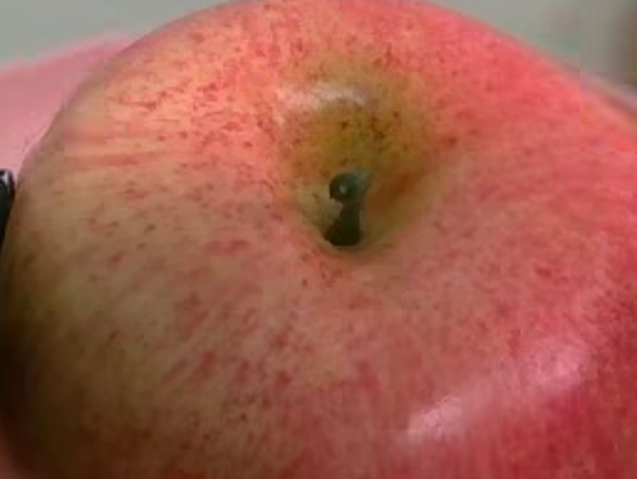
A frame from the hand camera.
Q1. Work out how far point (385, 259) is from the camera's viewpoint. Use m. Answer in JSON.
A1. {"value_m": 0.087}

Q2. Tell me how far into the scene point (234, 368) sits, measured from the camera. Use m. Answer in JSON.
A2. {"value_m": 0.077}

Q3. Depth reading at point (40, 413), in m? Answer in JSON.
A3. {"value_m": 0.084}

Q4. Find out if point (420, 304) is farther than 0.13 m from the camera
Answer in JSON.
A4. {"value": false}

Q5. Find the distance between point (194, 376) and the camera. Use m. Answer in JSON.
A5. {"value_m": 0.078}

Q6. Estimate the real-world distance between point (40, 413) and point (420, 304). Use m. Answer in JSON.
A6. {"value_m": 0.033}

Q7. What's the 3D distance point (80, 207) to point (194, 376), in m? Answer in JSON.
A7. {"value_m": 0.020}

